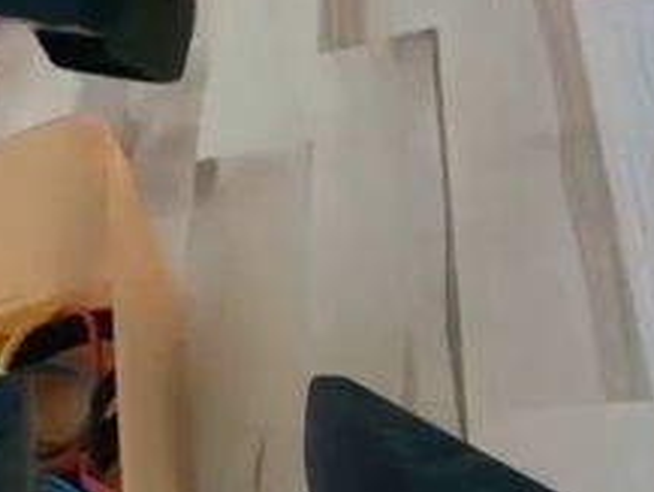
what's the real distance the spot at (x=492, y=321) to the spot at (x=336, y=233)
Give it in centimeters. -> 5.8 cm.
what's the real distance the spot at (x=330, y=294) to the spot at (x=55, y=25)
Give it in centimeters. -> 15.7 cm.
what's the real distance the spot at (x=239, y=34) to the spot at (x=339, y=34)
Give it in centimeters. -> 4.2 cm.
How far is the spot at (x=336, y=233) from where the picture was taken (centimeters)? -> 31.6 cm.
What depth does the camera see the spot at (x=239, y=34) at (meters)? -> 0.392 m.
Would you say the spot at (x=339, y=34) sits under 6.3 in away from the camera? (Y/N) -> N.
